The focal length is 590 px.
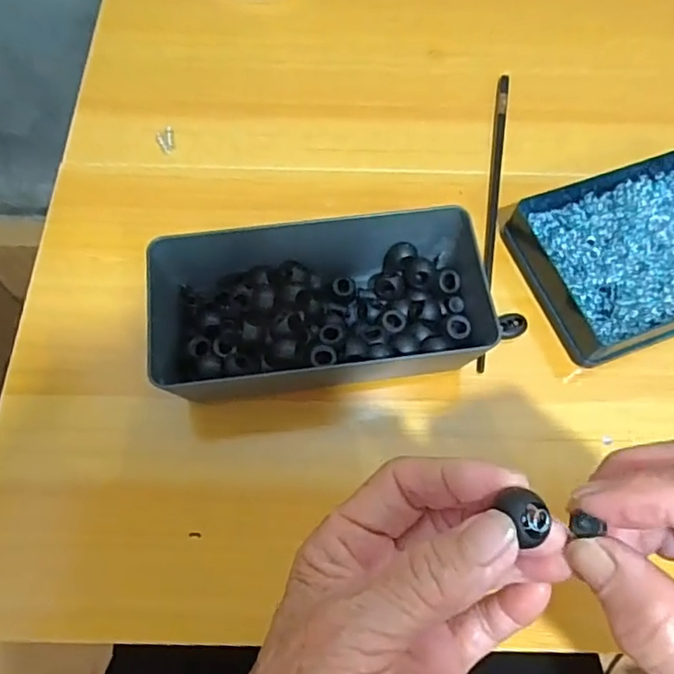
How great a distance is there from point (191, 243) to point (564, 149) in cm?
27.1

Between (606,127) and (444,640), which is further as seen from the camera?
(606,127)

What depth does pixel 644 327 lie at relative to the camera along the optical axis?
346 millimetres

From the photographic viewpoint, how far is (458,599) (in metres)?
0.172

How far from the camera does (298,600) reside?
192 mm

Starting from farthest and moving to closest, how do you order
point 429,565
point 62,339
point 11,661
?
point 11,661
point 62,339
point 429,565

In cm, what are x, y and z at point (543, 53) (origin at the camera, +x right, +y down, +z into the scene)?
(17.3, -23.7, 49.0)

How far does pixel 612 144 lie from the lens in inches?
16.34

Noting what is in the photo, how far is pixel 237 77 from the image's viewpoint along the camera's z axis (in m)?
0.463

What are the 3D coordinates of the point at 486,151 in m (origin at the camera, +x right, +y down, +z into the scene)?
(0.107, -0.133, 0.420)

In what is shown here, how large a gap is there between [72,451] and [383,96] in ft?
1.081

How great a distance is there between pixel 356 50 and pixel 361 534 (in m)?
0.402

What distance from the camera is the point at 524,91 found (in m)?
0.469

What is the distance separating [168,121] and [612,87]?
35.2 cm

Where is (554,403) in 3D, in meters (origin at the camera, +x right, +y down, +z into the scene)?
(0.128, 0.039, 0.345)

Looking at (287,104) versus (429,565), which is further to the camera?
(287,104)

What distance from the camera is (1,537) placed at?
1.052 feet

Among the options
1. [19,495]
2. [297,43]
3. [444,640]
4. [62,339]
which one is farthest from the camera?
[297,43]

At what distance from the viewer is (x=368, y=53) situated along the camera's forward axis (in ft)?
1.545

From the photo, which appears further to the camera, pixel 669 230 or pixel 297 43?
pixel 297 43

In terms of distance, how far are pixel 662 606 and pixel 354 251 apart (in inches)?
9.92

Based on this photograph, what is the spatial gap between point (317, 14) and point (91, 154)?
0.222m

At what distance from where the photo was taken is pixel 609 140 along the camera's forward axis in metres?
0.419
